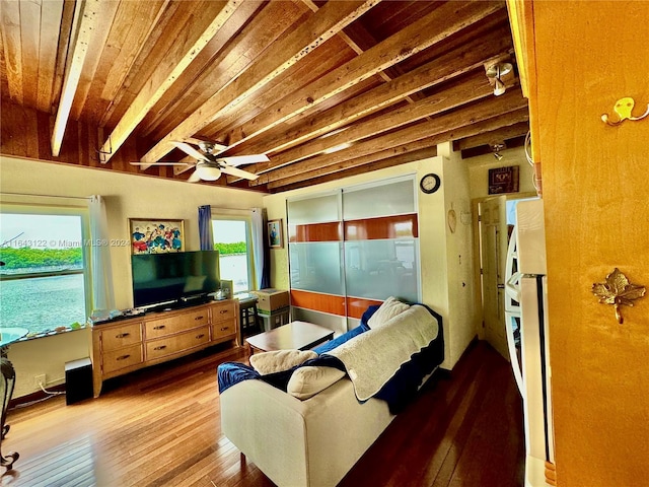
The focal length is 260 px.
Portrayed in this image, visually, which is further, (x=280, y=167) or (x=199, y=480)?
(x=280, y=167)

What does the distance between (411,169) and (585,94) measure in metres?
2.74

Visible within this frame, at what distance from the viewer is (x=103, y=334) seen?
2.76 m

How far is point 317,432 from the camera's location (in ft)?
4.57

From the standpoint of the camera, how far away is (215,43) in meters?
1.57

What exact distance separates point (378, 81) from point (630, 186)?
1959mm

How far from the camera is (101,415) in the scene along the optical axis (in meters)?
2.41

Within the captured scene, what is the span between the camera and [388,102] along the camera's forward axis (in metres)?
2.02

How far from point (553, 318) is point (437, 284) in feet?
8.46

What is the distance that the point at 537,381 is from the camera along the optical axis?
577 millimetres

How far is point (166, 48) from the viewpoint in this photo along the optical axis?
164cm

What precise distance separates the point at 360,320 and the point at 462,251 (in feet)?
5.23

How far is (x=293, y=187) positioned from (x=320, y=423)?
4201mm

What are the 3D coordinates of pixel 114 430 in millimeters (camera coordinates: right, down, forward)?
(-1780, 1582, 2191)

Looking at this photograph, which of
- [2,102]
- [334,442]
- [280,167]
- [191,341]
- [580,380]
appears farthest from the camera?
[280,167]

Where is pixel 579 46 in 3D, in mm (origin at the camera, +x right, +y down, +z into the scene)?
(444, -343, 451)

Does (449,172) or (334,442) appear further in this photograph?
(449,172)

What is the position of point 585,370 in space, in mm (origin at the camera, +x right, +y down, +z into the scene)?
(470, 229, 466)

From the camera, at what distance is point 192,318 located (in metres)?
3.39

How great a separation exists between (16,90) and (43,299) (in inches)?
80.7

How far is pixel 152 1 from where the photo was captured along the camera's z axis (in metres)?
1.33

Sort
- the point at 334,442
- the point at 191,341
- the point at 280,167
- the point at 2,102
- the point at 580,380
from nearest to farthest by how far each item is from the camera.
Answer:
the point at 580,380
the point at 334,442
the point at 2,102
the point at 191,341
the point at 280,167

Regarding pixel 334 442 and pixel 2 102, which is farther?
pixel 2 102
